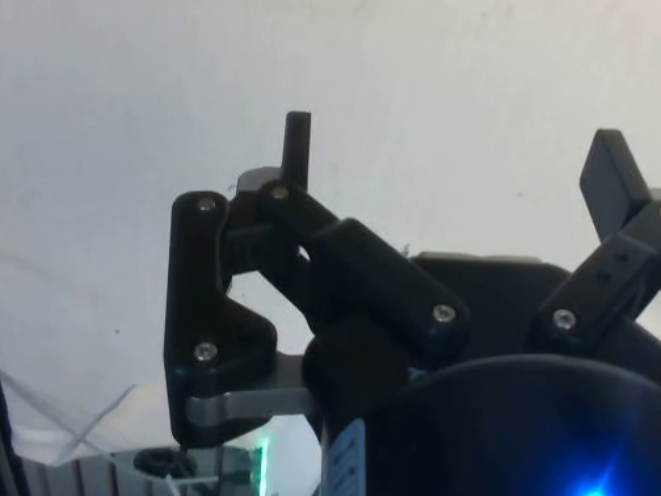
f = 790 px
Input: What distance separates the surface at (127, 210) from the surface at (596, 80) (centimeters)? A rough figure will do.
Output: 37 cm
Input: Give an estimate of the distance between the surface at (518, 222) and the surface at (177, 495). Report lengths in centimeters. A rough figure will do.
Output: 52 cm
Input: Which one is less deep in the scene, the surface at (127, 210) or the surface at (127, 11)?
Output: the surface at (127, 11)
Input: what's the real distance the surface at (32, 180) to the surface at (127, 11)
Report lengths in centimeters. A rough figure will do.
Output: 17 cm
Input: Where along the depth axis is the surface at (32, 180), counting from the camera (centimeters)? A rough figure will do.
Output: 63 cm
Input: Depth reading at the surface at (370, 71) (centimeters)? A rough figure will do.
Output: 56 cm
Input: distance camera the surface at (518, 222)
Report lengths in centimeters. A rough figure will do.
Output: 65 cm
